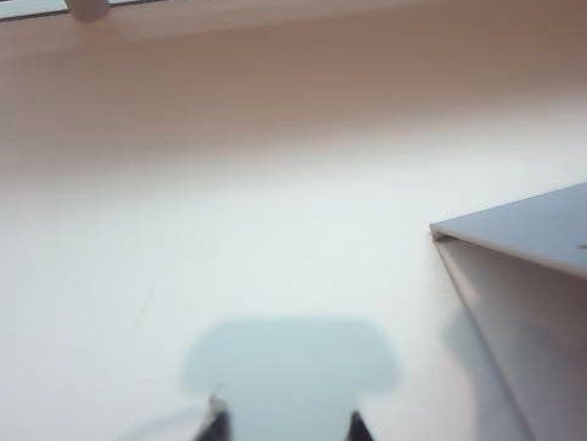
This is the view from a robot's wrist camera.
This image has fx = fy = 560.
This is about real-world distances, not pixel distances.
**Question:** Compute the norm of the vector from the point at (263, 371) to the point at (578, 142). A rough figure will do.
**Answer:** Around 20 cm

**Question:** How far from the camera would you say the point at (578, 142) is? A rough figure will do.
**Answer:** Around 28 cm

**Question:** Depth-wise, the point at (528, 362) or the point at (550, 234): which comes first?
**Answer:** The point at (550, 234)

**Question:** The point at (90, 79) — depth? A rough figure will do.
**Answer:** Around 33 cm

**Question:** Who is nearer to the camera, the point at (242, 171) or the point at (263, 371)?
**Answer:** The point at (263, 371)

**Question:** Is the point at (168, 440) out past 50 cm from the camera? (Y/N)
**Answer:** N

